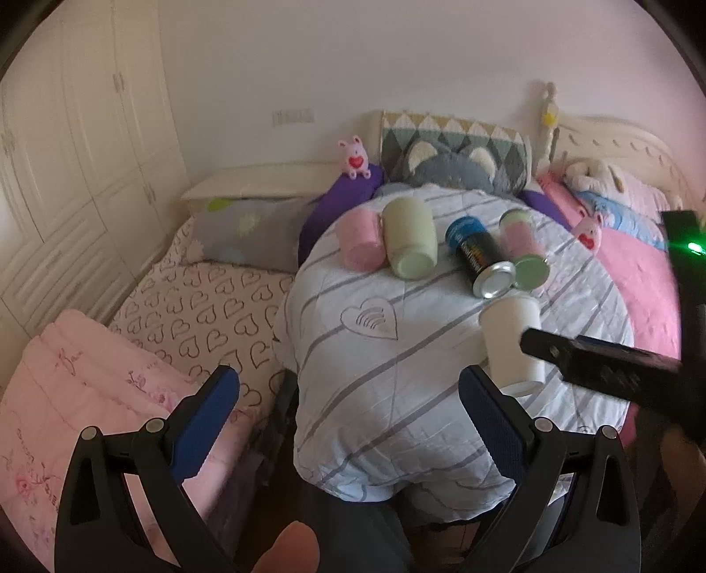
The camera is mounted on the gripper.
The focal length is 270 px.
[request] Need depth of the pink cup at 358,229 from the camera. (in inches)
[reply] About 14 inches from the camera.
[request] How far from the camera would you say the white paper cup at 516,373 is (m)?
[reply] Its depth is about 0.20 meters.
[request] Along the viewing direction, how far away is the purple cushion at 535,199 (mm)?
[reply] It's roughly 839 millimeters from the lens.
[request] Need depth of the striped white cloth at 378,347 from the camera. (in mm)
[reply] 284 millimeters.
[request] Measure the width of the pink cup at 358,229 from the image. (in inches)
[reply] About 2 inches.
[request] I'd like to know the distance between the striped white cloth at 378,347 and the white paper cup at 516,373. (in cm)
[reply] Looks like 14 centimeters.
